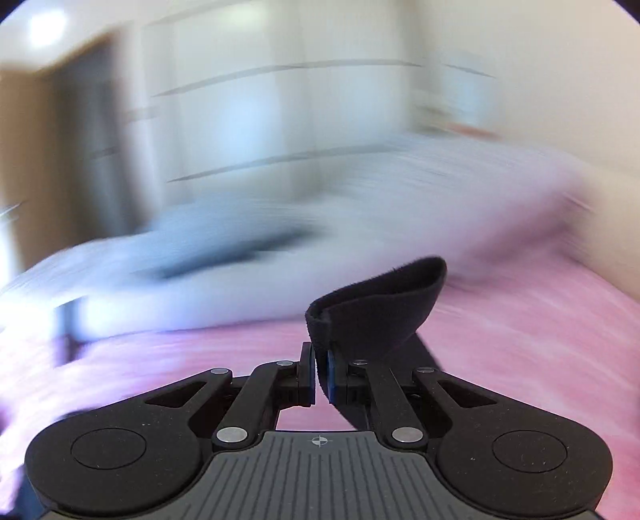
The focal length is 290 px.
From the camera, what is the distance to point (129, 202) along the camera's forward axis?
173.3cm

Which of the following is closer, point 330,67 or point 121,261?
point 121,261

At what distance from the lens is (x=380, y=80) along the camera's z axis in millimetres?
1416

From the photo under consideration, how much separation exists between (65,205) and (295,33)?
2059 mm

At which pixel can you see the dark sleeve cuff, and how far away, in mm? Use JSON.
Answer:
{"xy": [380, 308], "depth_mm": 161}

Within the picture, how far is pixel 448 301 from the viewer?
51.4 cm

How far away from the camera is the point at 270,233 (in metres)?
0.649

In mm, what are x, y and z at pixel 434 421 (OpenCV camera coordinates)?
(32, 37, 67)

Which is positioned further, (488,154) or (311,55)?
(311,55)

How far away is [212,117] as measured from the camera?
151.4 cm

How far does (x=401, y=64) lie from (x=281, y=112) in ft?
2.567

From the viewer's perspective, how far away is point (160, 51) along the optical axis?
1215 mm

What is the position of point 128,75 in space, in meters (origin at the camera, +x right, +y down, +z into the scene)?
(-1.159, -1.292, 1.274)

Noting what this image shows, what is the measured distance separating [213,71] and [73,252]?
1.256 m

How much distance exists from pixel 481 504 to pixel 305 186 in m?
1.810

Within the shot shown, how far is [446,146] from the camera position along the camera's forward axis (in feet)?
2.062

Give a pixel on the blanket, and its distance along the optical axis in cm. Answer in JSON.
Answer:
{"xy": [520, 340], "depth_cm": 38.2}

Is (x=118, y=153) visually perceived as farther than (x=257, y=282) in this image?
Yes

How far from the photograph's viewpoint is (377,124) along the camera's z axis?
154.4 centimetres
